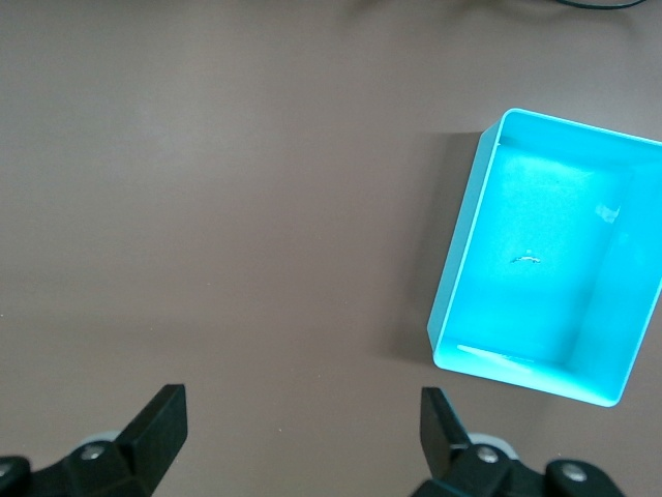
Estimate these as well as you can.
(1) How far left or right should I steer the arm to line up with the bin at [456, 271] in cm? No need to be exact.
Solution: right 17 cm
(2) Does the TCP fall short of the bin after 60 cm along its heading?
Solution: no
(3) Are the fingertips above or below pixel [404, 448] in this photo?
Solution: above
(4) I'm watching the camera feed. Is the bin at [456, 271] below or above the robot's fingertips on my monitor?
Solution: above
